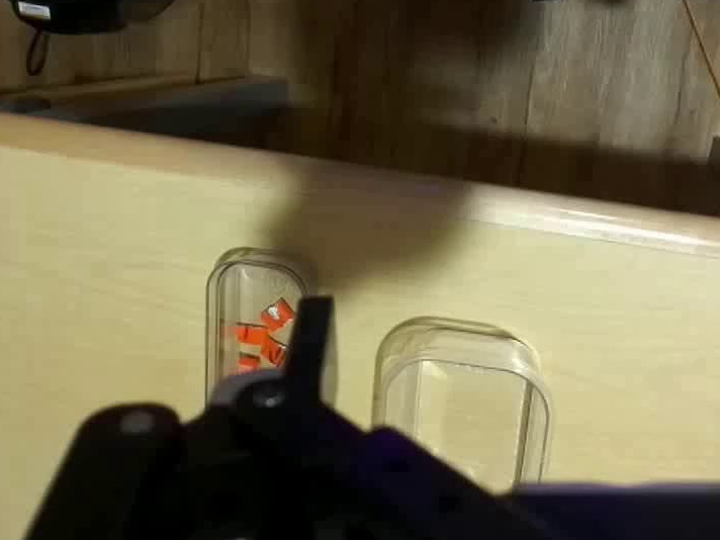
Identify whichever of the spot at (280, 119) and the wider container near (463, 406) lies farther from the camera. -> spot at (280, 119)
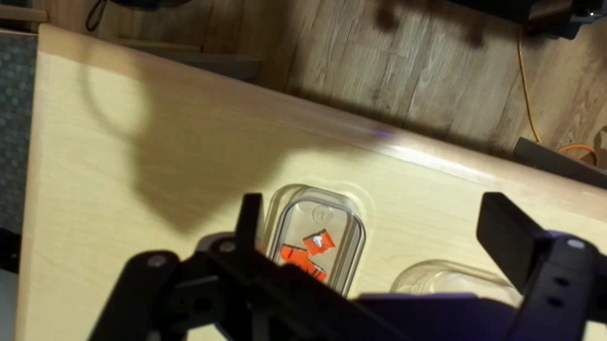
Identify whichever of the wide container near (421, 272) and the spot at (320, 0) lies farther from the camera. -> spot at (320, 0)
